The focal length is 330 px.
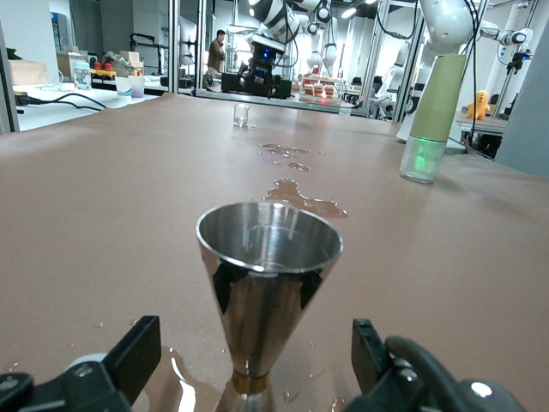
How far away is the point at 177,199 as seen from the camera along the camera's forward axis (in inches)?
16.98

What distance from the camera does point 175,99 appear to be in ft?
4.823

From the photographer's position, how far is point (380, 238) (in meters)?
0.396

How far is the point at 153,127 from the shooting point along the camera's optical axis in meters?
0.846

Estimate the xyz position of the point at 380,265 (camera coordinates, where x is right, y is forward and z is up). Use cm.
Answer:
(10.4, 33.4, -5.6)

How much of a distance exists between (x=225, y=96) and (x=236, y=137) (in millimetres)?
1465

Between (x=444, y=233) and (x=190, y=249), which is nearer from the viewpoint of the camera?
(x=190, y=249)

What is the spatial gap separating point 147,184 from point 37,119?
1.885 ft

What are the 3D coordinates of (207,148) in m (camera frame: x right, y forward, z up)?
(-0.147, 0.699, 0.128)

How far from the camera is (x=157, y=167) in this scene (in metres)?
0.545

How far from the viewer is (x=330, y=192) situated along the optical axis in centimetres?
53.0

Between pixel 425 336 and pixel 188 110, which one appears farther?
pixel 188 110

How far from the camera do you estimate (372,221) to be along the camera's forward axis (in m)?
0.439

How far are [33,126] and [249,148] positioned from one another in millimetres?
491

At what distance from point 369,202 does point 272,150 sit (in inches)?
12.62

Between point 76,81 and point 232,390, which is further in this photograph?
point 76,81

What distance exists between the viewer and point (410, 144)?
26.13 inches
